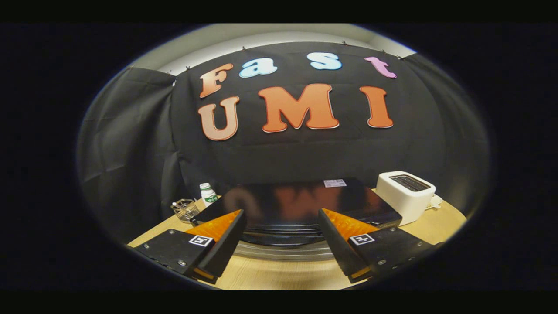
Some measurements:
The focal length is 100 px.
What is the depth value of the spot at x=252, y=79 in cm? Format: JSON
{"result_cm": 42.0}
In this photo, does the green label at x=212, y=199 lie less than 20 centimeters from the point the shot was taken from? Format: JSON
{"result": false}
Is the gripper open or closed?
The gripper is open, with a wide gap between its two fingers.
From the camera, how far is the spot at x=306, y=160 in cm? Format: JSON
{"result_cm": 53.7}
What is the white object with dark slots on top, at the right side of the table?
It looks like a white toaster.
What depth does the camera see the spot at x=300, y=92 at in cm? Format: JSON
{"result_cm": 43.1}
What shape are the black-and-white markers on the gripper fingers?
The markers are square.
